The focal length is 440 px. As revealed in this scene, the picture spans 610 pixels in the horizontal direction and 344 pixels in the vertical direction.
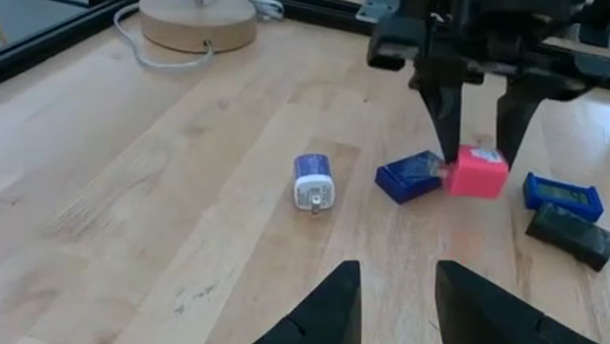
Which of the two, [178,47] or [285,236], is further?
[178,47]

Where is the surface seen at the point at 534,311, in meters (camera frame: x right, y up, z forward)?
(0.040, -0.024, 0.071)

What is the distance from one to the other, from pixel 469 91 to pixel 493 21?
0.249 meters

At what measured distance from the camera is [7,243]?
30.5cm

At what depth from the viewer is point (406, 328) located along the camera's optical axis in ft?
0.876

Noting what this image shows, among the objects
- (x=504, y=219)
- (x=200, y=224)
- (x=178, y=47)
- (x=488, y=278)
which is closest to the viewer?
(x=488, y=278)

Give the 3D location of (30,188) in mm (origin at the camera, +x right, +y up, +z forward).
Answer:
(-199, -13, 346)

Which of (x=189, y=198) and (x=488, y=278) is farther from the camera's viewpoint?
(x=189, y=198)

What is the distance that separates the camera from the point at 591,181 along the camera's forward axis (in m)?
0.404

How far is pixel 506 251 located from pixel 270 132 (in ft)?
0.775

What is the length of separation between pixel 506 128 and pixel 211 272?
0.776 feet

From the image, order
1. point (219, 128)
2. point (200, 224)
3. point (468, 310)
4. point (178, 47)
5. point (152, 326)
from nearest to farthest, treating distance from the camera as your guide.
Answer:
1. point (468, 310)
2. point (152, 326)
3. point (200, 224)
4. point (219, 128)
5. point (178, 47)

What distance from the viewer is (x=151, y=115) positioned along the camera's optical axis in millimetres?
435

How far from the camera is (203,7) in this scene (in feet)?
1.889

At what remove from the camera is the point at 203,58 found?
52.7 cm

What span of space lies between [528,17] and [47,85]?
0.436m

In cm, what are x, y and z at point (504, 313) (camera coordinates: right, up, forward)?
(3.4, -2.4, 7.1)

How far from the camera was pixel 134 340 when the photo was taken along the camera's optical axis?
253 millimetres

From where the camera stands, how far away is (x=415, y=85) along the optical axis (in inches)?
13.51

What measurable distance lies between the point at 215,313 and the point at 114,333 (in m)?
0.055

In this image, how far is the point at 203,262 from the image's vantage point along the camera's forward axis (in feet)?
0.986

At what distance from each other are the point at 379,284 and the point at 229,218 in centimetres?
12.1

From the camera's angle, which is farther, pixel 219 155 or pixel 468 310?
pixel 219 155
